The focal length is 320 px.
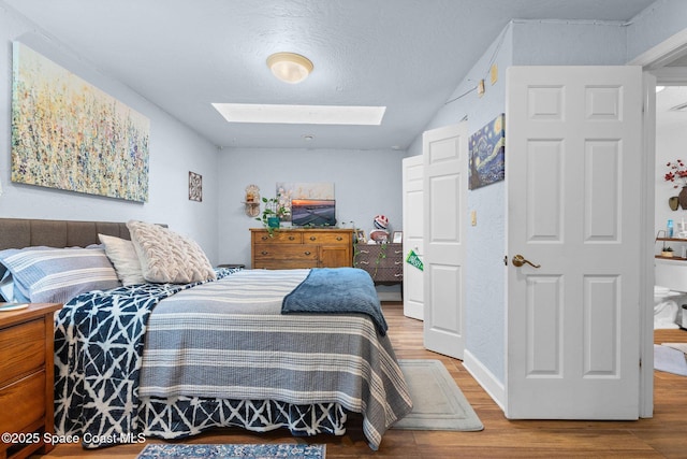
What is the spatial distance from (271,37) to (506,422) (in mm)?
2834

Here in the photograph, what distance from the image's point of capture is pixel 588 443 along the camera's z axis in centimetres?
167

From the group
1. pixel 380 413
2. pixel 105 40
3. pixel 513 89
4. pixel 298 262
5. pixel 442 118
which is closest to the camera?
pixel 380 413

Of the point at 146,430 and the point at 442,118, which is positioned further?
the point at 442,118

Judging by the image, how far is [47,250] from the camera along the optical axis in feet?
5.99

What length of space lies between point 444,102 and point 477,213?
1.42 meters

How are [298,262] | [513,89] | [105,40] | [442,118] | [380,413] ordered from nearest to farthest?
[380,413], [513,89], [105,40], [442,118], [298,262]

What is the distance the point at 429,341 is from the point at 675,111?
3.69 m

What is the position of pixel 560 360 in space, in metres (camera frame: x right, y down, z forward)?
(1.28, 0.77, 1.87)

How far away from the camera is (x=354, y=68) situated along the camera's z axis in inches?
102

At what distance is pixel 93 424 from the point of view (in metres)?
1.59

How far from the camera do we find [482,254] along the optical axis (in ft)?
7.86

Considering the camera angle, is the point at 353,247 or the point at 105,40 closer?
the point at 105,40

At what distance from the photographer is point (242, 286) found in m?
2.11

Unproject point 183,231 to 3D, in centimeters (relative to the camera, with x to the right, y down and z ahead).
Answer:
(-198, 3, 392)

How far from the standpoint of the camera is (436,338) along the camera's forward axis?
2941mm

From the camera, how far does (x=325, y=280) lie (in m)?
2.29

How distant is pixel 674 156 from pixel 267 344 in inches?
206

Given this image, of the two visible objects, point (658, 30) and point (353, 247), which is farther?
point (353, 247)

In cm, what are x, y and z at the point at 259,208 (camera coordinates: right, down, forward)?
(-137, -35, 516)

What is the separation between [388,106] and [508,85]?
67.0 inches

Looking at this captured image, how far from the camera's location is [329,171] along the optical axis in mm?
5164

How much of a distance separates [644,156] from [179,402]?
2.93 meters
